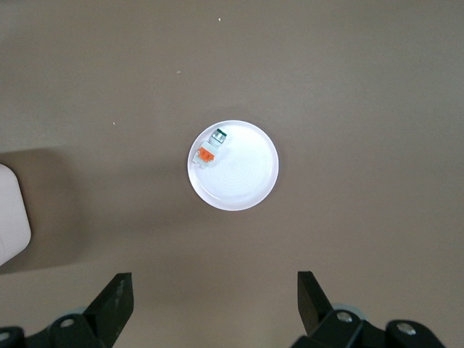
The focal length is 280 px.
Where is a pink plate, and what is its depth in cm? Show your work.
Pixel: (254, 182)
Opposite edges: (187, 165), (278, 165)
Apparent size = 278 - 187 = 91 px
Actual size: about 18.6 cm
Depth = focal length * actual size / apparent size = 280 * 18.6 / 91 = 57.2 cm
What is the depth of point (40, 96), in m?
0.559
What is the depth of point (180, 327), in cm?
63.6
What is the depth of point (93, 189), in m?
0.588
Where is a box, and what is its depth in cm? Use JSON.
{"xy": [11, 213], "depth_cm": 53.9}
